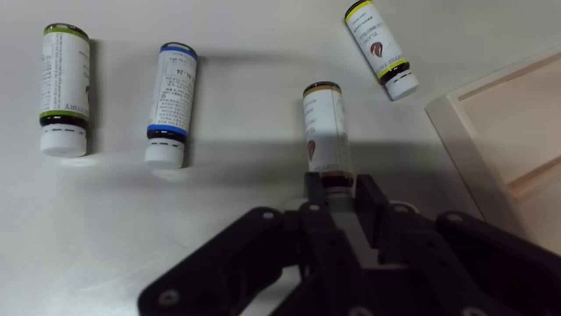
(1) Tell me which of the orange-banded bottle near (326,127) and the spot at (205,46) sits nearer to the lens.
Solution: the orange-banded bottle near (326,127)
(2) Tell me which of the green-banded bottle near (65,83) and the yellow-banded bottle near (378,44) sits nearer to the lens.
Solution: the green-banded bottle
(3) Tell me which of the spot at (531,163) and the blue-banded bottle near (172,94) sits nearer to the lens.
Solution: the blue-banded bottle near (172,94)
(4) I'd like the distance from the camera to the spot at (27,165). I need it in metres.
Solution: 0.188 metres
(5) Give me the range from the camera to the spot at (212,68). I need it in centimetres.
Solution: 22.7 centimetres
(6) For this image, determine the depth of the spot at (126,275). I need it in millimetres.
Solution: 184 millimetres
